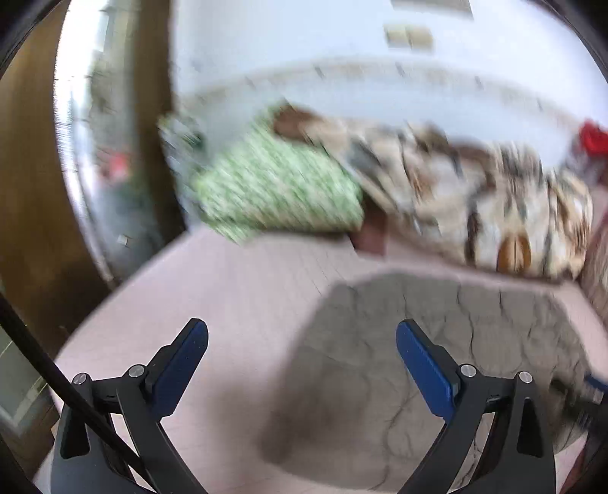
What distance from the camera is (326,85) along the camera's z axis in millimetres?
695

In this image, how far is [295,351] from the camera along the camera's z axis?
0.264 meters

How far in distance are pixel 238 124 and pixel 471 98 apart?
0.944m

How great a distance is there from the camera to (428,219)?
1.660ft

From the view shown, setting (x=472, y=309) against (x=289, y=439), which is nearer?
(x=289, y=439)

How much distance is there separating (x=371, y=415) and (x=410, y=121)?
842mm

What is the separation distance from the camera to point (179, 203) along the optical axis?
936 mm

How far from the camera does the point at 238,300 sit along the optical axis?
45.6 cm

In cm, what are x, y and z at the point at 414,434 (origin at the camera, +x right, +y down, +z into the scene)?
(10.3, 16.6, 14.9)

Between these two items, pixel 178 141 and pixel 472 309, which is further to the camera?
pixel 178 141

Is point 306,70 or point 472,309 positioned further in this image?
point 306,70

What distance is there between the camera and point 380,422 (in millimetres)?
167

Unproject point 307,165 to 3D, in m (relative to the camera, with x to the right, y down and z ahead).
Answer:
(0.012, -0.220, 0.549)

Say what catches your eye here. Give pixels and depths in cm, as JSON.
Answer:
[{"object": "pink sheet", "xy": [213, 288], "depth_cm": 49.2}]

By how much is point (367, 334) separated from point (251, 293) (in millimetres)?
284

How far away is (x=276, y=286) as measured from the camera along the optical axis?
1.621 feet

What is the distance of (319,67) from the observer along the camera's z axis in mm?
668

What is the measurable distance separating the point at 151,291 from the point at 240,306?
0.828 ft
